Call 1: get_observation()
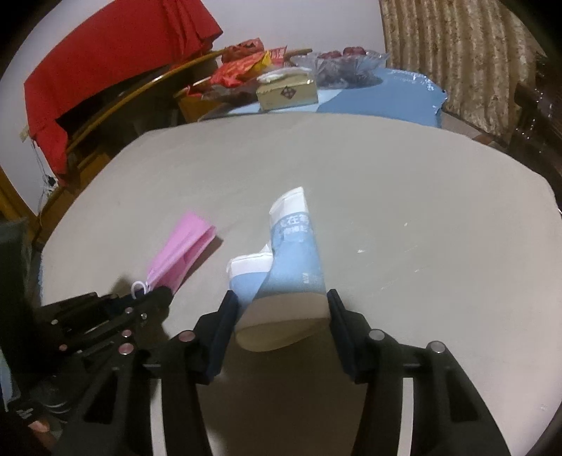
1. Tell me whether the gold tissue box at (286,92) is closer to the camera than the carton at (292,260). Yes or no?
no
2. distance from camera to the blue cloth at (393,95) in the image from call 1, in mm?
348 millimeters
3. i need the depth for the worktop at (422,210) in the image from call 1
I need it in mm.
160 millimeters
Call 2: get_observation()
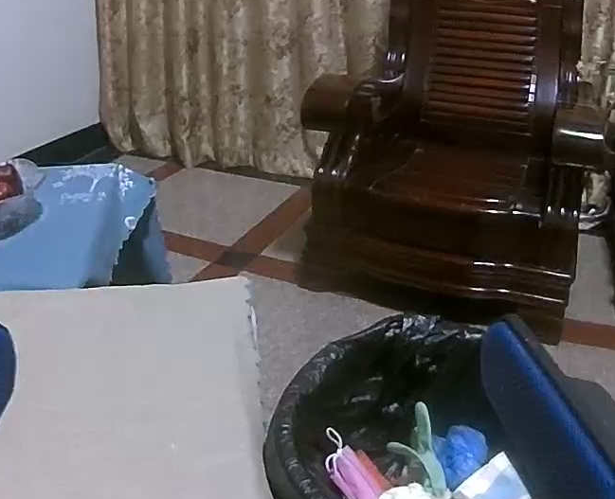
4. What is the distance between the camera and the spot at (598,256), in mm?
1899 millimeters
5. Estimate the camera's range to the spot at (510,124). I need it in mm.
1835 millimeters
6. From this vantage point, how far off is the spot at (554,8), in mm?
1704 millimeters
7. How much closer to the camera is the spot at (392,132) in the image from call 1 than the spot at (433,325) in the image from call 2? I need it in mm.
481 millimeters
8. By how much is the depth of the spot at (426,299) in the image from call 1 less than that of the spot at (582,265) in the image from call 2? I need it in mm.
1729 millimeters
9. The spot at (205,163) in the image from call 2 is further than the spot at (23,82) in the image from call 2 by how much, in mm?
415 millimeters
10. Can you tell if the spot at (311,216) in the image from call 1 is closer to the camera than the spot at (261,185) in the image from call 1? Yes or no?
yes
